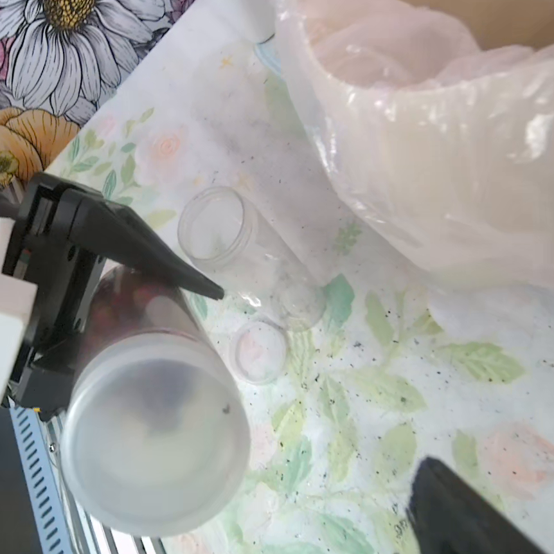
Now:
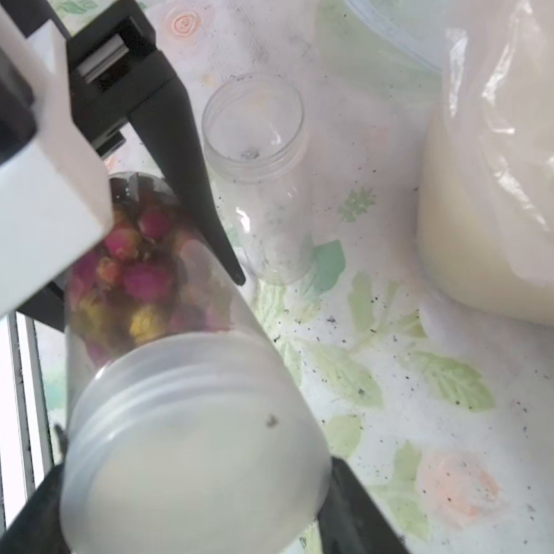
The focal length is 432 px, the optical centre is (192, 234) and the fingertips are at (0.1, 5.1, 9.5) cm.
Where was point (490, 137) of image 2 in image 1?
[343, 190]
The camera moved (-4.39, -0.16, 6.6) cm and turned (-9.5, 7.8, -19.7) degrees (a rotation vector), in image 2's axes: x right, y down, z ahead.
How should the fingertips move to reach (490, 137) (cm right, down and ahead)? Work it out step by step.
Match in image 1: (343, 190)
Lens distortion: small
Without the rotation = (343, 190) rotated by (9.5, -7.8, 19.7) degrees = (301, 164)
Shift in x = 301 − 490 = -189 px
Pixels from centre = 301 − 192 = 109 px
Depth = (focal length × move right − pixels from centre × move ahead) / shift = (432 × (-4.39) − 109 × 6.6) / (-189) = (-1896.48 − 719.4) / (-189) = -2615.88 / (-189) = 13.8 cm
Right of the camera ≈ 9.5 cm
Down from the camera ≈ -2.9 cm
From the fingertips = (right, down, depth) − fingertips = (9.5, -2.9, 13.8) − (0.1, 5.1, 9.5) = (9.4, -8.0, 4.3) cm
Would closing now pinch that exact spot? no
